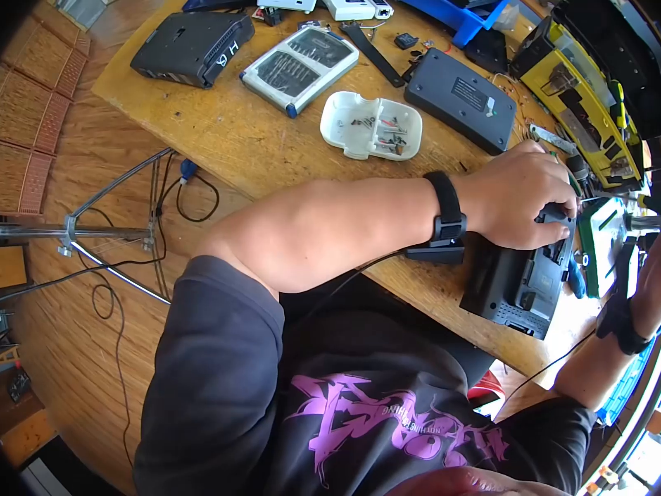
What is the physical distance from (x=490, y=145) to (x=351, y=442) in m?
0.40

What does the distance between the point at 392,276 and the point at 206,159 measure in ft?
0.96

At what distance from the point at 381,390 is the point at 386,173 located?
0.27 meters

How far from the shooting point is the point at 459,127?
291 millimetres

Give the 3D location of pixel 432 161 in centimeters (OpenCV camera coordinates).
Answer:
(13.5, -11.6, 30.5)

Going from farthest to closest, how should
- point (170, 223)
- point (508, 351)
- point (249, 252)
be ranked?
point (170, 223) > point (508, 351) > point (249, 252)

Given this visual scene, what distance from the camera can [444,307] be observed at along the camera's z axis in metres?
0.31

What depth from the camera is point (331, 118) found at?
292mm

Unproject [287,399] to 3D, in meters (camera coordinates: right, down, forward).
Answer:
(-0.045, 0.153, 0.223)

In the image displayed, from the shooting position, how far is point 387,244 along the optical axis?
243mm

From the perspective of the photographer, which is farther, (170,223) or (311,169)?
(170,223)

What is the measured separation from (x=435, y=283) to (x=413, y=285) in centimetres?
3.2

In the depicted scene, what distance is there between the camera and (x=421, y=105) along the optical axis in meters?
0.29

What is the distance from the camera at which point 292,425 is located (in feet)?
0.59

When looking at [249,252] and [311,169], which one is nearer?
[249,252]

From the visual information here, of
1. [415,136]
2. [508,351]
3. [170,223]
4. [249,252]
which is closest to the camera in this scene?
[249,252]

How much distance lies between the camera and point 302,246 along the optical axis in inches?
9.01

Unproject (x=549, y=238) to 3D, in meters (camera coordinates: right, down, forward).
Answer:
(0.226, -0.011, 0.190)

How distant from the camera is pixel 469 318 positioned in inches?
12.32

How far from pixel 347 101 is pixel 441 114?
13.0 cm

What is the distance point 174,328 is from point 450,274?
322 millimetres

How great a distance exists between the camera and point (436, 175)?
234mm
